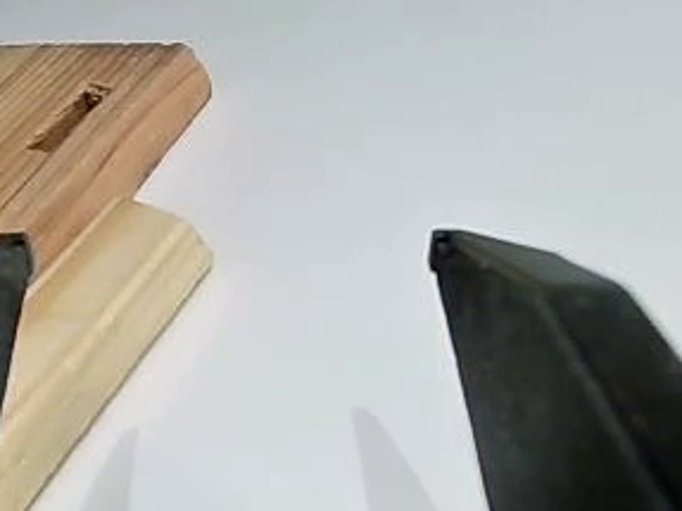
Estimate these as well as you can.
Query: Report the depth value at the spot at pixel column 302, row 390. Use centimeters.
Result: 16.6 centimeters
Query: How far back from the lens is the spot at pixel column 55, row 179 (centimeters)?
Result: 21.5 centimeters
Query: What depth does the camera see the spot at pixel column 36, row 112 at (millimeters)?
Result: 249 millimeters
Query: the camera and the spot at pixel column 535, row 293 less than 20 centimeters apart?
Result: yes
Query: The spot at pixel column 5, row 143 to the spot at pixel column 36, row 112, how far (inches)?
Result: 0.7 inches
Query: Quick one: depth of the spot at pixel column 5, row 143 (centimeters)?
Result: 23.7 centimeters
